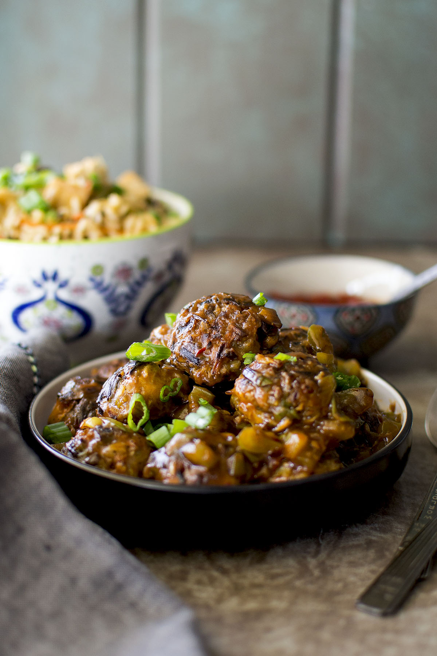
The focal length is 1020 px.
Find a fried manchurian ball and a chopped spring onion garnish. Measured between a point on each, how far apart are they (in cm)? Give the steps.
Fried manchurian ball: pixel (220, 336), depth: about 44.9 cm
Chopped spring onion garnish: pixel (147, 352), depth: about 45.8 cm
Offset across the image: about 3.3 cm
Depth offset = 45.8 - 44.9 = 0.9 cm
Straight-line distance = sqrt(offset across the image^2 + depth offset^2) = sqrt(3.3^2 + 0.9^2) = 3.4 cm
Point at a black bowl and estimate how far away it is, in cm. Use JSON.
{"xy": [217, 502], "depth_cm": 40.4}
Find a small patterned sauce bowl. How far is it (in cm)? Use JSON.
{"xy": [339, 298], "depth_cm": 67.3}
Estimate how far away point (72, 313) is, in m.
0.60
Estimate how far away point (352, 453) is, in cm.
45.1
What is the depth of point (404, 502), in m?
0.47
